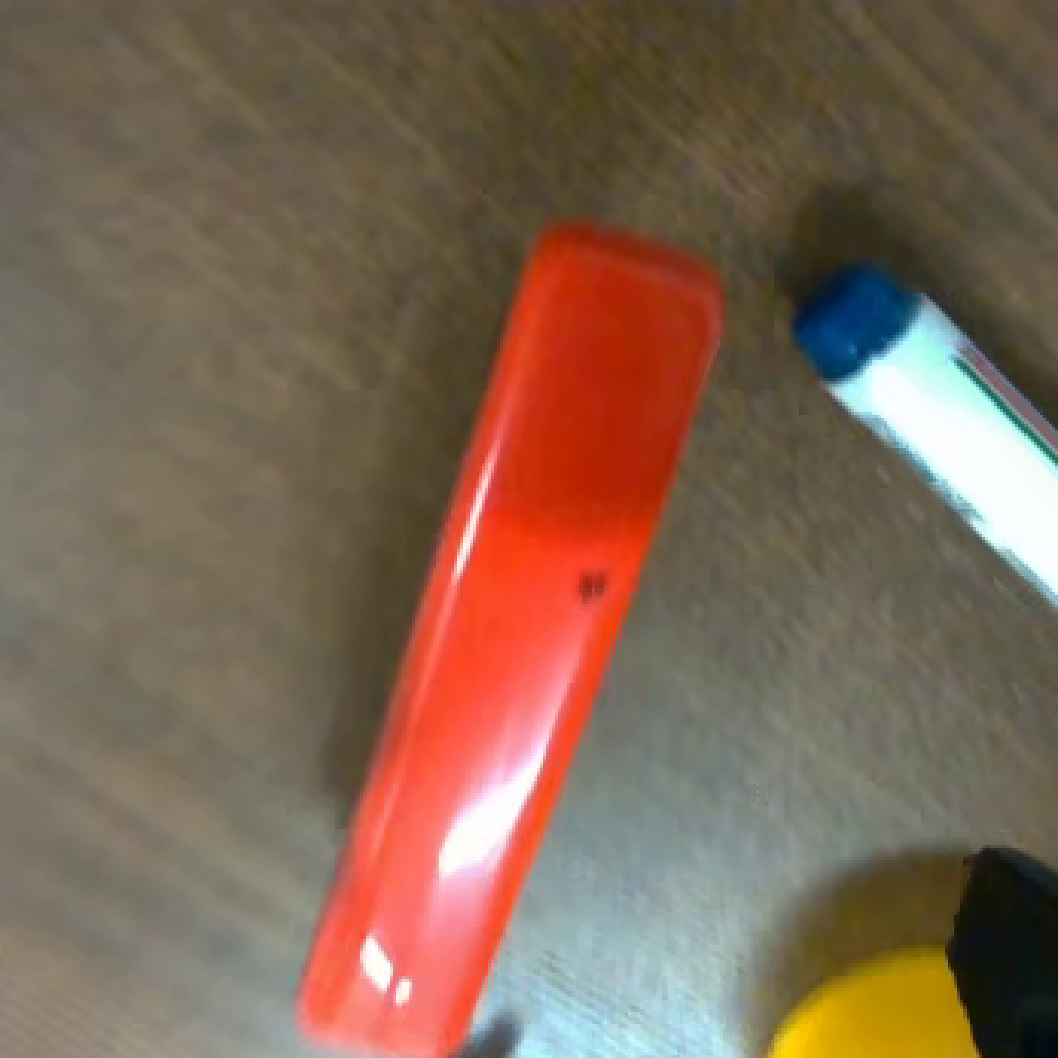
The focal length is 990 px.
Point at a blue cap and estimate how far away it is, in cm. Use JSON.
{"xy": [852, 321], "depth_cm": 12.1}
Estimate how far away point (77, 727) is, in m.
0.147
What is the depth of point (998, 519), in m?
0.127
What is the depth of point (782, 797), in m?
0.150
